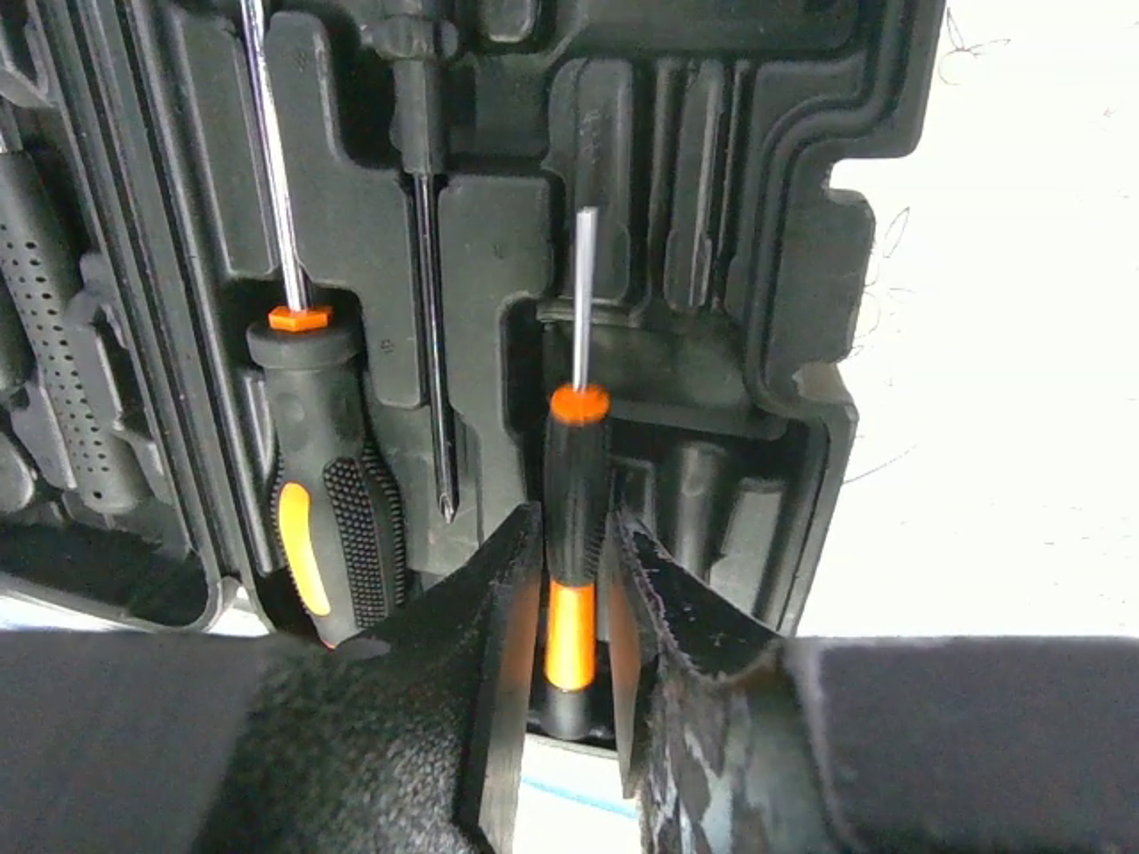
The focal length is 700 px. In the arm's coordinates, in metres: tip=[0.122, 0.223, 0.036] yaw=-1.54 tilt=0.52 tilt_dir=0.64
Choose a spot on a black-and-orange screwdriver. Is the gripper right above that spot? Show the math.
Black-and-orange screwdriver: at (575, 484)
Going straight down, the gripper lands at: (572, 521)
Error right in the picture ≈ 0.002 m
Error up in the picture ≈ 0.013 m
Picture right, in the arm's axes = (cos(yaw), sin(yaw)) = (cos(-1.54), sin(-1.54)) = (0.031, -1.000)
Picture up, in the arm's axes = (-sin(yaw), cos(yaw)) = (1.000, 0.031)
Move = error right * picture right + error up * picture up = 0.002 * (0.031, -1.000) + 0.013 * (1.000, 0.031) = (0.013, -0.002) m
Goal = tip + move = (0.122, 0.223) + (0.013, -0.002) = (0.135, 0.221) m
Distance to move = sqrt(0.013^2 + (-0.002)^2) = 0.013 m
Lined up (within 0.02 m)? 0.013 < 0.02, so yes
